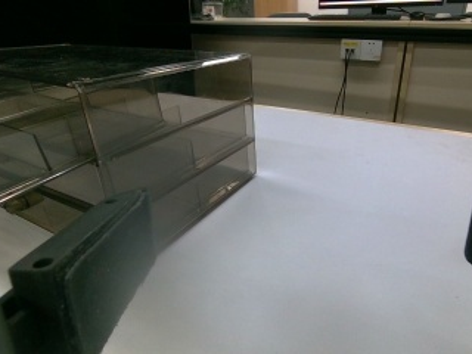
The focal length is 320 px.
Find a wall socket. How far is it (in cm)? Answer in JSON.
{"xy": [360, 49], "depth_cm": 104.8}
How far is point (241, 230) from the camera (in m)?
0.223
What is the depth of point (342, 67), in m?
1.100
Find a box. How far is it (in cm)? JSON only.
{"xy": [103, 140], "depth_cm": 17.1}
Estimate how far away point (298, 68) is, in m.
1.173
